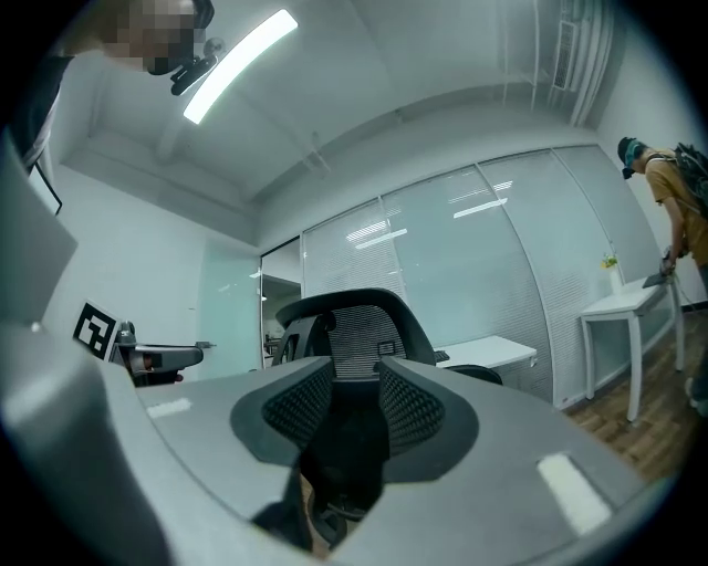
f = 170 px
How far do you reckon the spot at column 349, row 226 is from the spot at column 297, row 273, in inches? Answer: Straight line: 34.7 inches.
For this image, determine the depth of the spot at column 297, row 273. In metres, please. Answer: Roughly 2.044 metres.
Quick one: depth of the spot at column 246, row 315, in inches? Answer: 79.6 inches, roughly.
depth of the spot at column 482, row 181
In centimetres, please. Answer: The camera is 120.3 centimetres from the spot at column 482, row 181.
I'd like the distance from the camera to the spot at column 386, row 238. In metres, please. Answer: Estimated at 1.557 metres.
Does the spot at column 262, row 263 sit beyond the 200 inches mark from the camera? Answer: no
